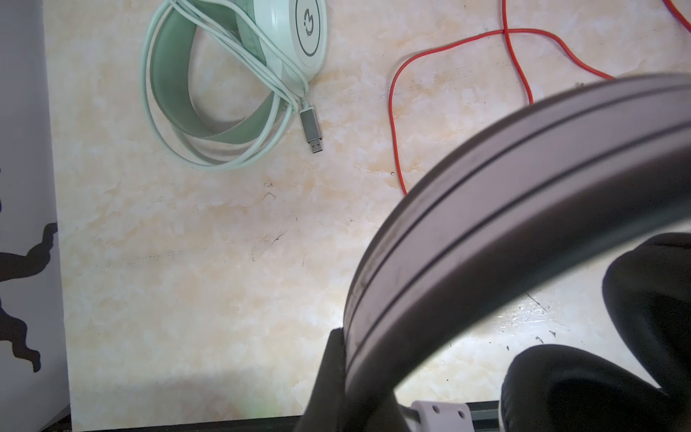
Input: Distance from camera to the spot at (231,316): does it exceed 50 centimeters? Return a boolean.
Output: False
Input: Distance from camera to the spot at (239,100): does it exceed 60 centimeters? Return a boolean.
Output: False
Input: Distance from camera to the spot at (503,55): does it exceed 10 centimeters? Return a boolean.
Output: True
Input: Distance from camera to the spot at (249,56): does it exceed 9 centimeters? Return a boolean.
Output: True
Input: Distance from camera to the spot at (199,124): does it exceed 40 centimeters? Return a boolean.
Output: False
Input: Distance from camera to the spot at (261,336): does it exceed 50 centimeters? Return a boolean.
Output: False
